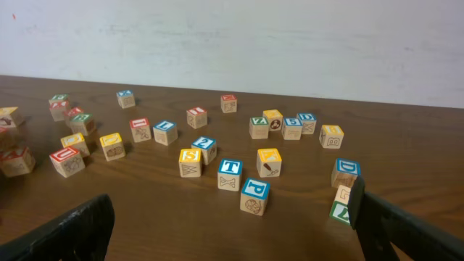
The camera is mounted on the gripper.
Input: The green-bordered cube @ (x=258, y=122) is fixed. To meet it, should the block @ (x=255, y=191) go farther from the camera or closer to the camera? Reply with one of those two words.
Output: farther
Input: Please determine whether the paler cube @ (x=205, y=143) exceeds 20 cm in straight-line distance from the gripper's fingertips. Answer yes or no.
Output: Yes
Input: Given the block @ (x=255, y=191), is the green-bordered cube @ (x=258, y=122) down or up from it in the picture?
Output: up
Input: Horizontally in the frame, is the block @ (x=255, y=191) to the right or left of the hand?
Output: right
